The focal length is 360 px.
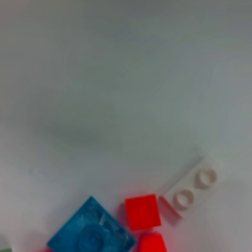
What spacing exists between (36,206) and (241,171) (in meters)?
0.11

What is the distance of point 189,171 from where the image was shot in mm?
185

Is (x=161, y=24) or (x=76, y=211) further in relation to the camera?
(x=161, y=24)

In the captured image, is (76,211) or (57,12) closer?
(76,211)

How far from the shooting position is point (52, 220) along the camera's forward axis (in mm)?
183

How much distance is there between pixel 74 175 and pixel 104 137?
26 mm

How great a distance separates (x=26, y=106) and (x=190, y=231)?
0.357 feet

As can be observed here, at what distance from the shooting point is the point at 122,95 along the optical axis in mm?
196

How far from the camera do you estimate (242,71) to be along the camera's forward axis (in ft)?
0.67

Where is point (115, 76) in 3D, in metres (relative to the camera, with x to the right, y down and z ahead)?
(-0.006, -0.027, 0.198)

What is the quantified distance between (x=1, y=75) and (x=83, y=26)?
0.05 metres

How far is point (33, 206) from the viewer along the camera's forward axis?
0.603 ft

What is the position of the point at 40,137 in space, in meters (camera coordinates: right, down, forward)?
(-0.046, 0.006, 0.190)

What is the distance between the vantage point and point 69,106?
7.62 inches

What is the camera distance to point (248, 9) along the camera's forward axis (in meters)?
0.21

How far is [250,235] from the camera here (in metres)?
0.19

